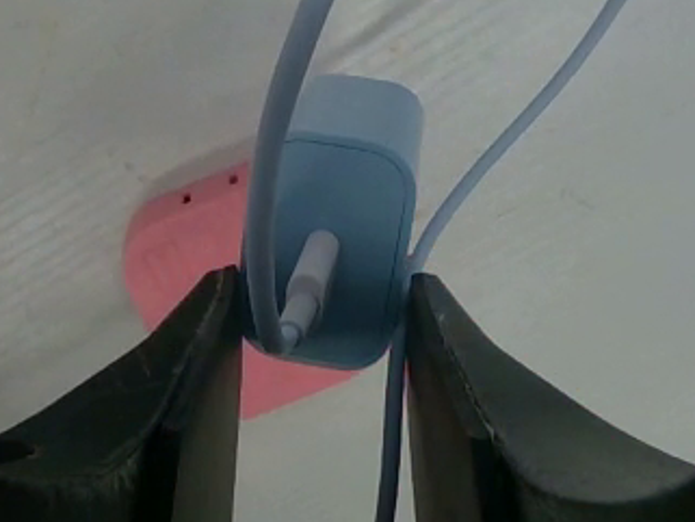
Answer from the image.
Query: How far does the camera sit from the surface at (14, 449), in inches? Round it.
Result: 3 inches or so.
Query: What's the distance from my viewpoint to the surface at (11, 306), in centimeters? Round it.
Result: It's about 23 centimeters away.
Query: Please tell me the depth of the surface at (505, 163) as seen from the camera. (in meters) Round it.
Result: I'd say 0.23 meters.
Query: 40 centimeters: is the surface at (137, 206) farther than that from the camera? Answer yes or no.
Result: No
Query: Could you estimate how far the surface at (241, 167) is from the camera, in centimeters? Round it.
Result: It's about 22 centimeters away.
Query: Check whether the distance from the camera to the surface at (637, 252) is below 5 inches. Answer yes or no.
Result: No
